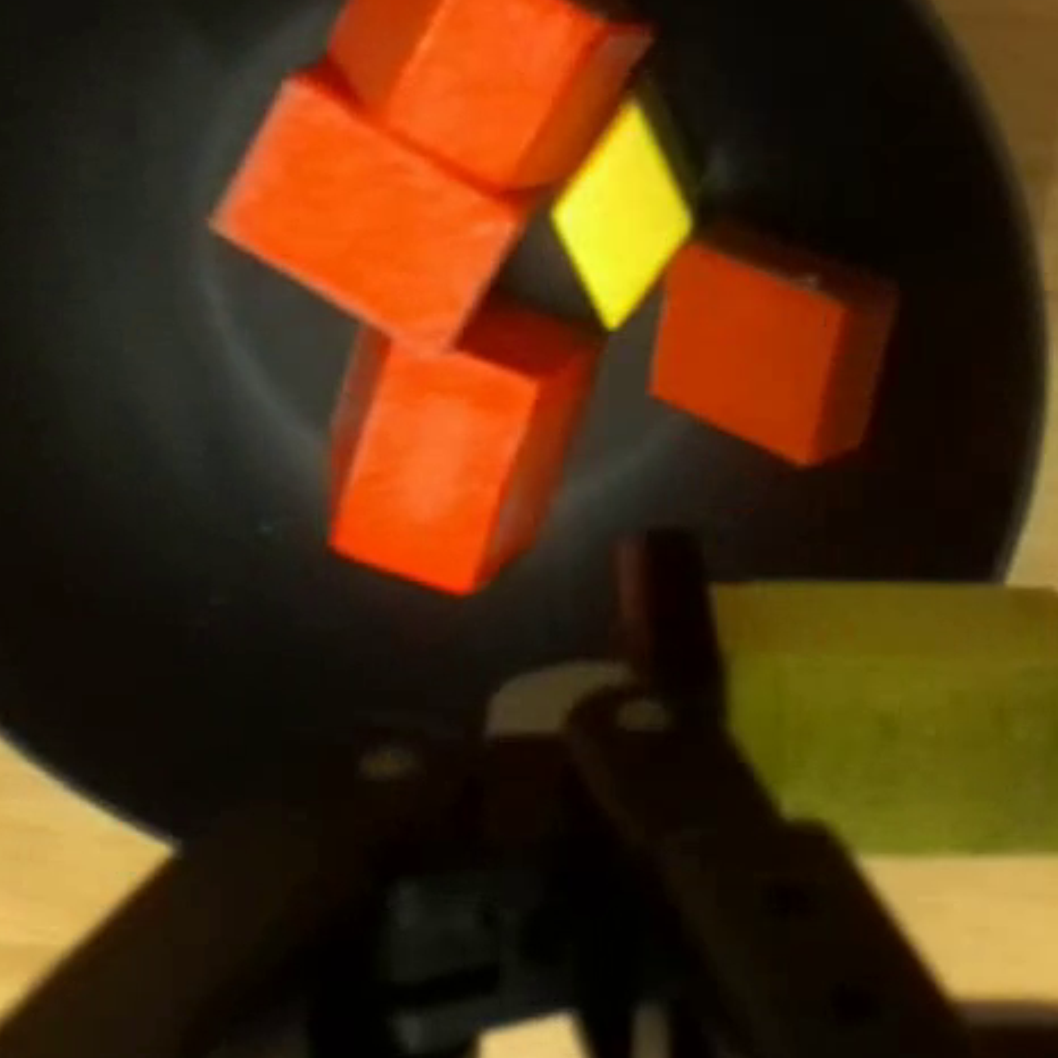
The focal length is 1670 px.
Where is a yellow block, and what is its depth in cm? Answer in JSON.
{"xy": [627, 219], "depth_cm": 24.0}
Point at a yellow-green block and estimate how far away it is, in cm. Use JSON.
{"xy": [929, 727], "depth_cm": 14.7}
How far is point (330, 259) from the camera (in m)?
0.240
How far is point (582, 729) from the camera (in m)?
0.123
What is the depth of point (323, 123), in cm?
23.0
